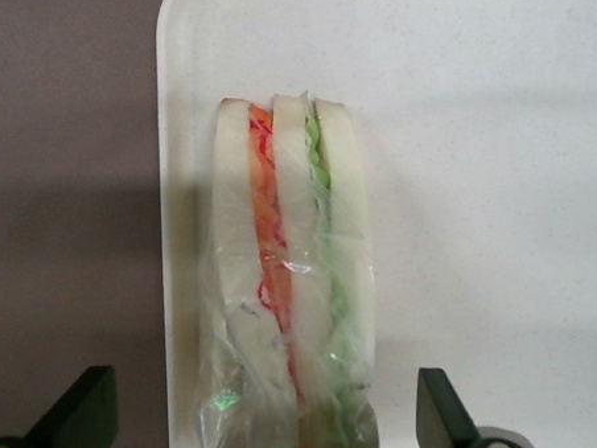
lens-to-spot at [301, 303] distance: 147 millimetres.
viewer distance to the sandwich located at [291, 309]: 145 millimetres.
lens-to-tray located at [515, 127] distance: 192 millimetres.
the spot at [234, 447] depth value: 136 millimetres.
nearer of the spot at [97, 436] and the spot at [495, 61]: The spot at [97, 436].
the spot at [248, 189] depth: 167 millimetres.
